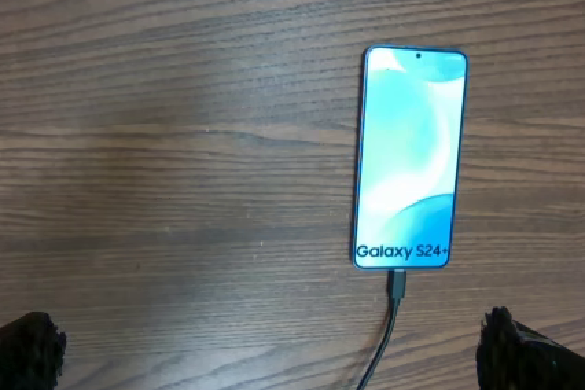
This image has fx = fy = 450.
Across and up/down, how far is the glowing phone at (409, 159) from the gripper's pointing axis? 9.5 cm right and 5.4 cm down
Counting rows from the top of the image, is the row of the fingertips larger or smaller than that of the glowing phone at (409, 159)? Larger
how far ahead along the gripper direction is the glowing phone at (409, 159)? Roughly 22.0 cm
